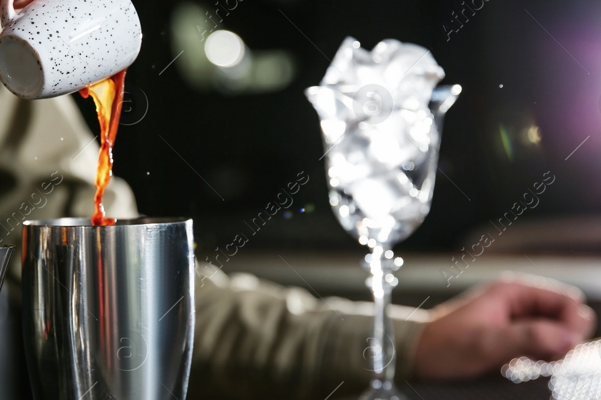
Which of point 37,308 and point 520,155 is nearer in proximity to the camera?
point 37,308

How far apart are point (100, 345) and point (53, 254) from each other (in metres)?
0.06

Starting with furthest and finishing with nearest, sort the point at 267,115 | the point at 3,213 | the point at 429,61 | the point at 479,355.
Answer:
the point at 267,115 → the point at 3,213 → the point at 479,355 → the point at 429,61

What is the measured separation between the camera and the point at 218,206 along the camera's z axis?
3445 mm

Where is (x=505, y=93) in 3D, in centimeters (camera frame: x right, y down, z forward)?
(71, -37, 305)

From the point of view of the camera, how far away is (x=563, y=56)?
2.66m

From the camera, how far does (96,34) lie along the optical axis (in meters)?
0.50

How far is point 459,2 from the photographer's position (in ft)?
9.47

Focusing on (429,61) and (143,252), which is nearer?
(143,252)

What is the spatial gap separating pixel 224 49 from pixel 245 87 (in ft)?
0.60

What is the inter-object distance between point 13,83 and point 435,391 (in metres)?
0.54

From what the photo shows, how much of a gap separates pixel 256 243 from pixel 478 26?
1116 mm

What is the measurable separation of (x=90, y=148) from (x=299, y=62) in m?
2.31

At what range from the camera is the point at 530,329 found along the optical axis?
3.03 ft

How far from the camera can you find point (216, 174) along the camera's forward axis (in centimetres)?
338

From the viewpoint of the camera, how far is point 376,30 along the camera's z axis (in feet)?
8.54

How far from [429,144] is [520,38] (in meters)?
2.16

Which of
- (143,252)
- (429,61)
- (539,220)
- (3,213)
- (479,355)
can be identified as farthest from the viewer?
(539,220)

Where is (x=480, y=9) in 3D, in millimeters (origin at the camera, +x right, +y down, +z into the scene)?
(585, -620, 2875)

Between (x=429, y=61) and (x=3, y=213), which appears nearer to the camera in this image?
(x=429, y=61)

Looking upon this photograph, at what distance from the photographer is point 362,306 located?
1134mm

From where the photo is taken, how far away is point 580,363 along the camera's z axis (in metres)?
0.99

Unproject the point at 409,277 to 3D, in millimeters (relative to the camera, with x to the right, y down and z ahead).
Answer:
(273, 194, 2175)
